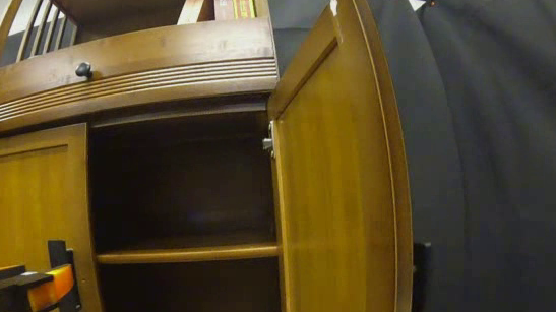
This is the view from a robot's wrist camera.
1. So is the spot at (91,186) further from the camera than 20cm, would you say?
yep
